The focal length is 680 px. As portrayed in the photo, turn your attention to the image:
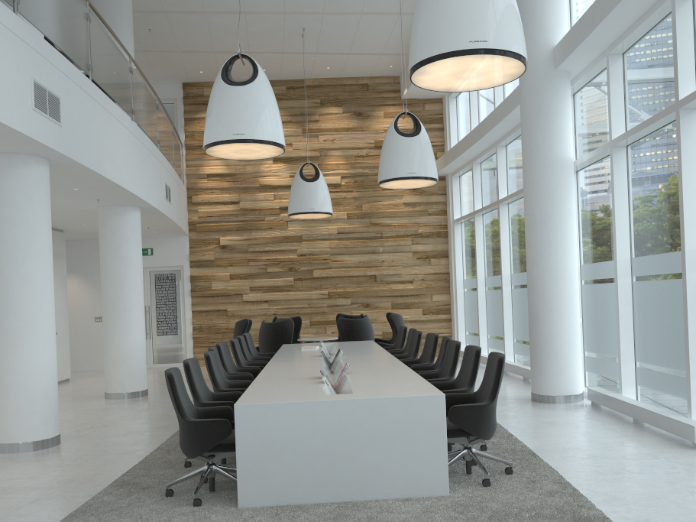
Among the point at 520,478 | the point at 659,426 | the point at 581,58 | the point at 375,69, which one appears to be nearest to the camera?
the point at 520,478

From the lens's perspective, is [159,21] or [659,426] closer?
[659,426]

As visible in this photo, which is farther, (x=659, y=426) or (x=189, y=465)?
(x=659, y=426)

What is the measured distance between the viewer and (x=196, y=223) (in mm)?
16149

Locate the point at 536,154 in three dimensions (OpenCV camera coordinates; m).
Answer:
(2.44, -1.38, 8.81)

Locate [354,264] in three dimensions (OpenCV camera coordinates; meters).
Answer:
(0.16, 0.08, 16.11)

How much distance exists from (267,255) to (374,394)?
11451mm

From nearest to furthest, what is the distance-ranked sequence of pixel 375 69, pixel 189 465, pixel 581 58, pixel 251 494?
1. pixel 251 494
2. pixel 189 465
3. pixel 581 58
4. pixel 375 69

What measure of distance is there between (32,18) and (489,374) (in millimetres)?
5564

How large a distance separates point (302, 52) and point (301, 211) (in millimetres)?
3867

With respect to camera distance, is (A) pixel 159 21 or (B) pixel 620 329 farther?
(A) pixel 159 21

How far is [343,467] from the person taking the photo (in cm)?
473

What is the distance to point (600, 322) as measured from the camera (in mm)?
8866

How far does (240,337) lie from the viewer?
9.91 m

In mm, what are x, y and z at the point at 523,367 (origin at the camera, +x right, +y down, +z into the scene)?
(2902, 1753, 11054)

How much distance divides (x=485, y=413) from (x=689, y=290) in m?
2.71

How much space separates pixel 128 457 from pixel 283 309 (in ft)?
31.2

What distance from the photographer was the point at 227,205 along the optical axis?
16152 millimetres

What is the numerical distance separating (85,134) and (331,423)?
200 inches

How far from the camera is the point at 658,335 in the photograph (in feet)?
23.9

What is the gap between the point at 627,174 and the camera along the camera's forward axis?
26.2ft

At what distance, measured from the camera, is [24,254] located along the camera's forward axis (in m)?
7.12

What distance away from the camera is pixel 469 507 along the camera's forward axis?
4472 mm
